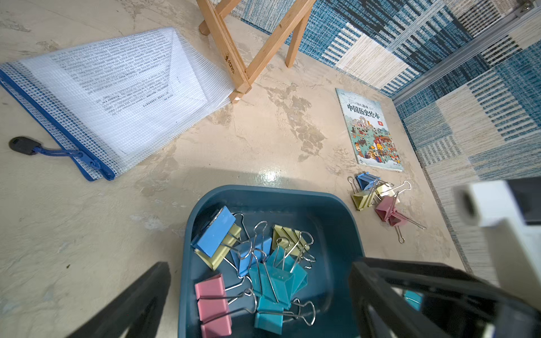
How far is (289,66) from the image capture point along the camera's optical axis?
0.480 meters

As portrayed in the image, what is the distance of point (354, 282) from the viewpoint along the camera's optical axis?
0.094 metres

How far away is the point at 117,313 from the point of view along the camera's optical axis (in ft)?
0.200

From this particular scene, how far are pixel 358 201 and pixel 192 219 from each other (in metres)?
0.349

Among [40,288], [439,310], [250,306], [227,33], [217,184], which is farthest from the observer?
[227,33]

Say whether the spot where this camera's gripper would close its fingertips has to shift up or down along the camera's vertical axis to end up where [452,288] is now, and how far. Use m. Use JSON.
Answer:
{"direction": "down", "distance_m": 0.020}

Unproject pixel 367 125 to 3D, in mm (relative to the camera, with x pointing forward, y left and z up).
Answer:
(562, -313, 108)

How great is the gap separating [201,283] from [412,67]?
883 millimetres

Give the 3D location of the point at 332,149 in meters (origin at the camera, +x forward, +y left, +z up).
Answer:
(0.437, -0.163, 0.031)

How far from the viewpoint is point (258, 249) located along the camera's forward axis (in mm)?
247

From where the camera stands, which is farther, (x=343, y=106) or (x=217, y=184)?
(x=343, y=106)

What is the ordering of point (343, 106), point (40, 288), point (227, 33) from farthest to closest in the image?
point (343, 106) > point (227, 33) > point (40, 288)

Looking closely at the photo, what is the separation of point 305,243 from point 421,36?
704 mm

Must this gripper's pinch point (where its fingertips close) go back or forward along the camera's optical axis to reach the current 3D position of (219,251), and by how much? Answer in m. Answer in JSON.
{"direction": "forward", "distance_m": 0.118}

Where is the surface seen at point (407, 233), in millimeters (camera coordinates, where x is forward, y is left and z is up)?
(449, -348, -156)

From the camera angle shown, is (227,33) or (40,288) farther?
(227,33)

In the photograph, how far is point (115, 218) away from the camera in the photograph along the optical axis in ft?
0.662

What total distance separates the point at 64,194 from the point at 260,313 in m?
0.243

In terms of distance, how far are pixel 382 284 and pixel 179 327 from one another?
0.477 feet

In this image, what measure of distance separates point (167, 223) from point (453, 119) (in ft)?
2.853

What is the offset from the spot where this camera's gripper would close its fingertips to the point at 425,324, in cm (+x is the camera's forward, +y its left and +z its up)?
(-3.6, -5.2, 0.3)

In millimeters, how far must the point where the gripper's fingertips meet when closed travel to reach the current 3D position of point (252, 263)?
166

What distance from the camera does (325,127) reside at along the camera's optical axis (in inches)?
18.13

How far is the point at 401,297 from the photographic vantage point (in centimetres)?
7.1

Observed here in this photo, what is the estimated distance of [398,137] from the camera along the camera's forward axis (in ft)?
2.133

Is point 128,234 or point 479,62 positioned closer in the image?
point 128,234

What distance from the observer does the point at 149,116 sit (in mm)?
259
